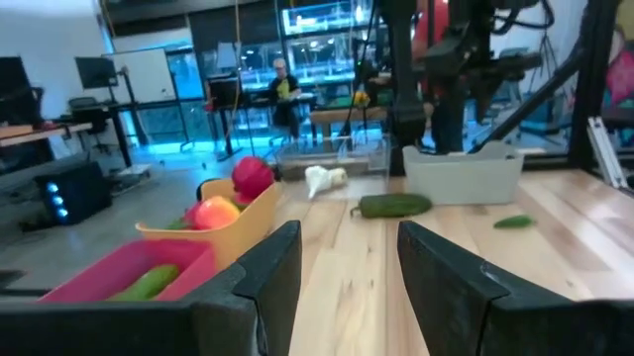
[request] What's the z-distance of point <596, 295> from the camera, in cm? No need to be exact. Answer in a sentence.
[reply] The camera sees point <596, 295> at a depth of 33 cm.
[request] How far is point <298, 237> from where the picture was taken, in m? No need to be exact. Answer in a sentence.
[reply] From where the picture was taken, point <298, 237> is about 0.09 m away.
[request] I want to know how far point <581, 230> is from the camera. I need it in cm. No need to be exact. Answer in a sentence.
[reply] Point <581, 230> lies at roughly 44 cm from the camera.
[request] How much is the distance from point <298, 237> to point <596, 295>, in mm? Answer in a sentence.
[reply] The estimated distance from point <596, 295> to point <298, 237> is 387 mm.
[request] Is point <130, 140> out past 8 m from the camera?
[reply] no
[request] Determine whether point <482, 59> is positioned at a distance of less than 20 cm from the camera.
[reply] no
